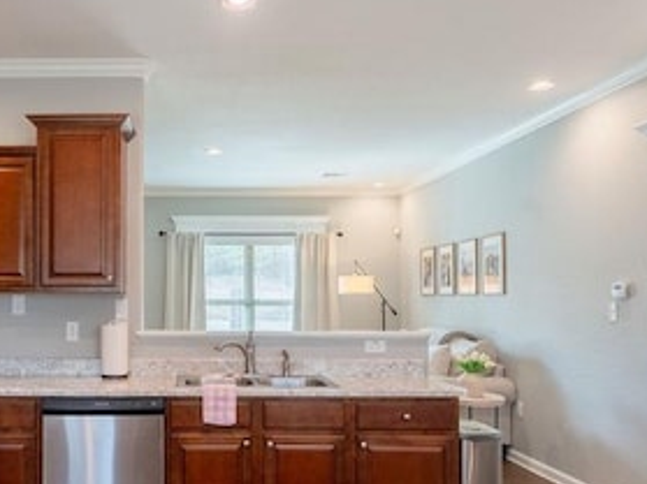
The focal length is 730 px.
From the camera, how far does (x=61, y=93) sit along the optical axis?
4.08 meters

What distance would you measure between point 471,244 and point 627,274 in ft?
8.16

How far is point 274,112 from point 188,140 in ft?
3.70

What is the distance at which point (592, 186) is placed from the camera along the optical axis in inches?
204

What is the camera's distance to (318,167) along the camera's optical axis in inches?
309

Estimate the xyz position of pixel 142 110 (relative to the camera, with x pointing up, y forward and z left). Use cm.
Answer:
(77, 419, 106)

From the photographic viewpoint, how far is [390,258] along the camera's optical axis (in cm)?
952

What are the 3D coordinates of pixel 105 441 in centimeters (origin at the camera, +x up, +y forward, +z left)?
(-97, 335, 105)

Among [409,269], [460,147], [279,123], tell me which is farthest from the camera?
[409,269]

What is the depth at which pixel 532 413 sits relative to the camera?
596 cm

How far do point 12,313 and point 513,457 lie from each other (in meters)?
4.17

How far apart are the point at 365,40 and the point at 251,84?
37.9 inches

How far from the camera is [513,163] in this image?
20.9 ft

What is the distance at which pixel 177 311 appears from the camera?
8.95m

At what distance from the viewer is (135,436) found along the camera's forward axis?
3378 millimetres

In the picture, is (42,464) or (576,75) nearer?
(42,464)

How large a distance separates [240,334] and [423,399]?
3.51ft

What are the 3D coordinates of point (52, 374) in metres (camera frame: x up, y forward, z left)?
(-0.75, 3.92, 1.55)

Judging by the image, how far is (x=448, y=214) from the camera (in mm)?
7843

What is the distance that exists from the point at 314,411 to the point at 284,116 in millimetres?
2702

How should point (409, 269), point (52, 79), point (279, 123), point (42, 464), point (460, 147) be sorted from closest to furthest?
point (42, 464), point (52, 79), point (279, 123), point (460, 147), point (409, 269)

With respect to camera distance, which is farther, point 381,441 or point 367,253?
point 367,253

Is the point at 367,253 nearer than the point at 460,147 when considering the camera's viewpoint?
No
